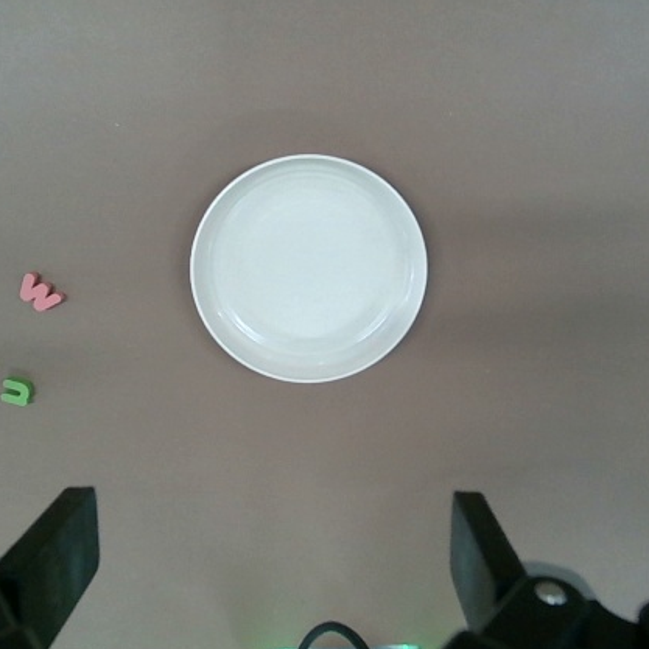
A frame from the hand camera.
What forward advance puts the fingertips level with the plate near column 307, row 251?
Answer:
Roughly 14.3 in
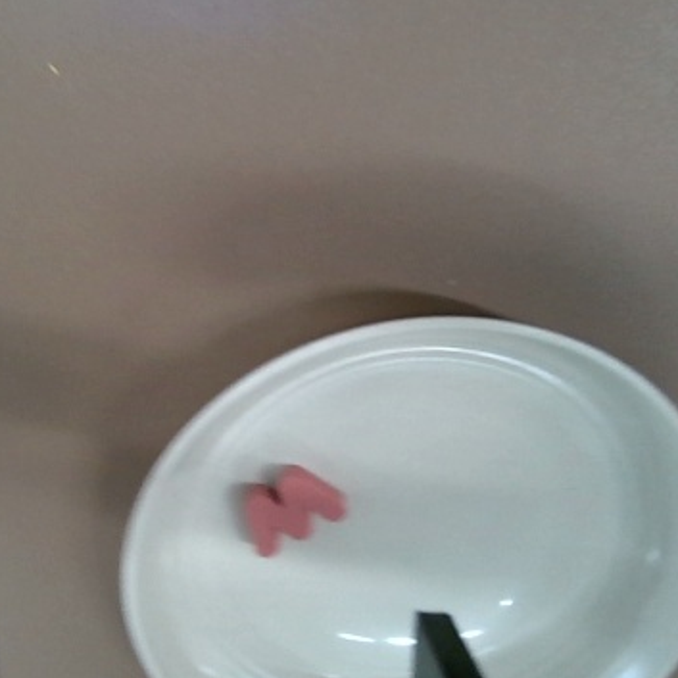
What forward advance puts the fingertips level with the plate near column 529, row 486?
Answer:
Roughly 3.6 in
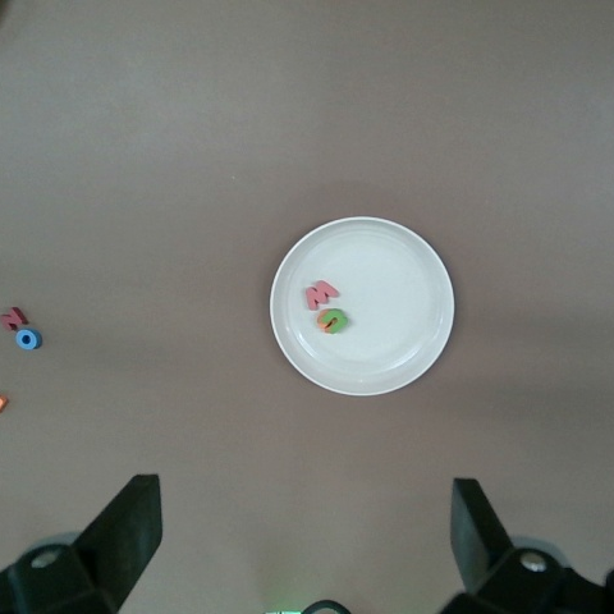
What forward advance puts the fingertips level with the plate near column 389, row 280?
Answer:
Roughly 15.3 in
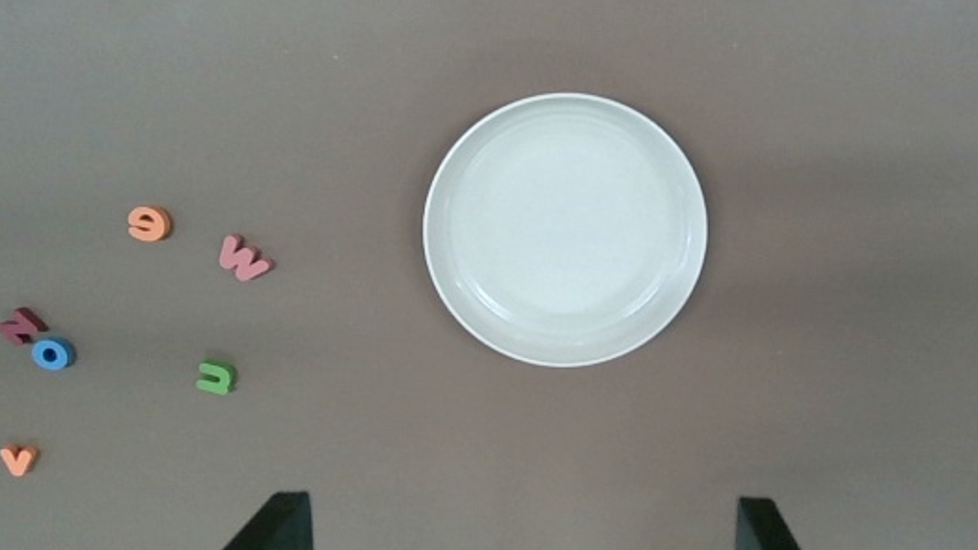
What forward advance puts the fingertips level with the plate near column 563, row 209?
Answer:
Roughly 14.3 in
